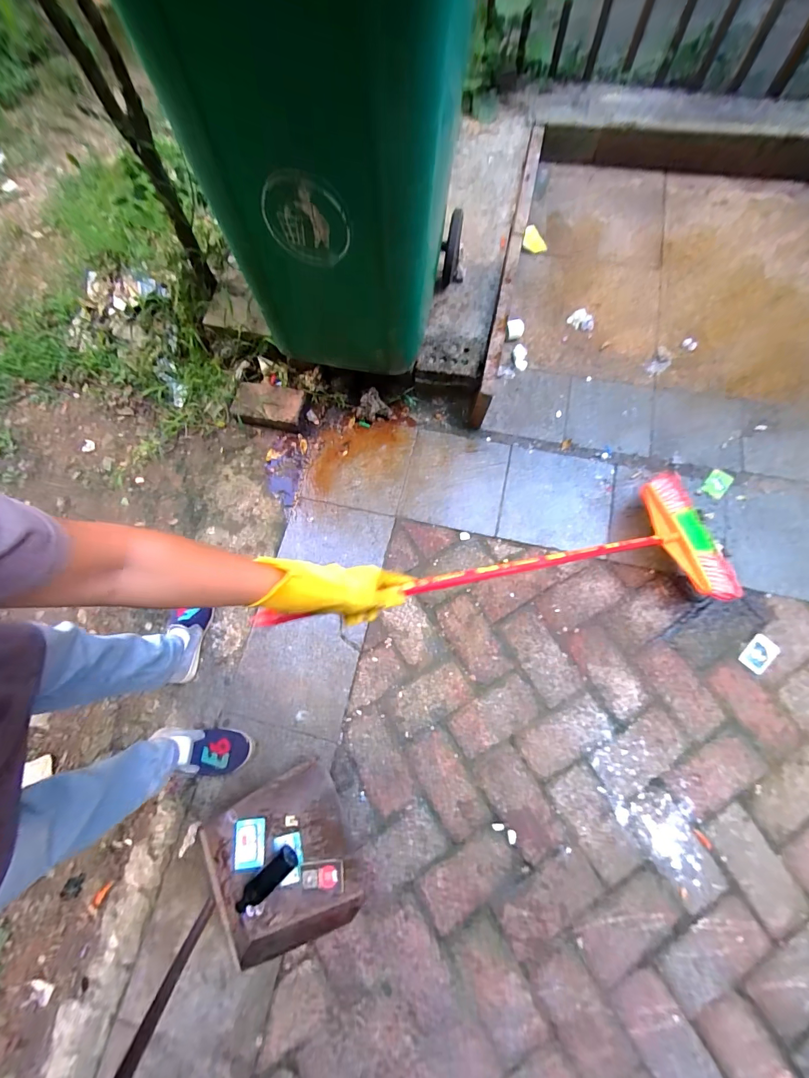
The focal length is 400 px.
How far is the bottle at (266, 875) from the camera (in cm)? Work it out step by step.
Endpoints: (295, 851), (236, 911)
Actual size ≈ 16.8 cm
Size in pixels = √((295 − 236)² + (911 − 851)²) = 84 px
Distance from the camera = focal length × actual size / size in pixels = 400 × 16.8 / 84 = 80.0 cm
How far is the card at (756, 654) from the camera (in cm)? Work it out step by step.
Endpoints: (771, 640), (747, 668)
Actual size ≈ 9.4 cm
Size in pixels = √((771 − 747)² + (668 − 640)²) = 37 px
Distance from the camera = focal length × actual size / size in pixels = 400 × 9.4 / 37 = 101.6 cm
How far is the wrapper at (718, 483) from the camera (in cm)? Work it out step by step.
Endpoints: (725, 471), (709, 497)
Actual size ≈ 8.6 cm
Size in pixels = √((725 − 709)² + (497 − 471)²) = 31 px
Distance from the camera = focal length × actual size / size in pixels = 400 × 8.6 / 31 = 111.0 cm
